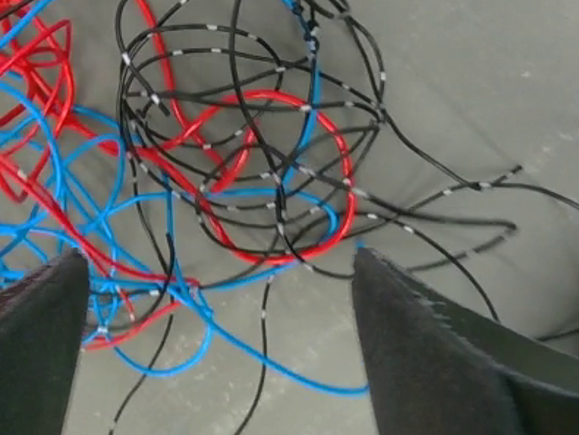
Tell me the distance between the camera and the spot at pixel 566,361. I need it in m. Approx. 0.086m
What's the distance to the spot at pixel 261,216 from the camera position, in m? Approx. 0.214m
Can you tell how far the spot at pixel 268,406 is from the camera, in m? Approx. 0.236m
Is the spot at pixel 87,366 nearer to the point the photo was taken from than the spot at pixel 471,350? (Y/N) N
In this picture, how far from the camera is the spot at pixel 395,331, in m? Approx. 0.117m
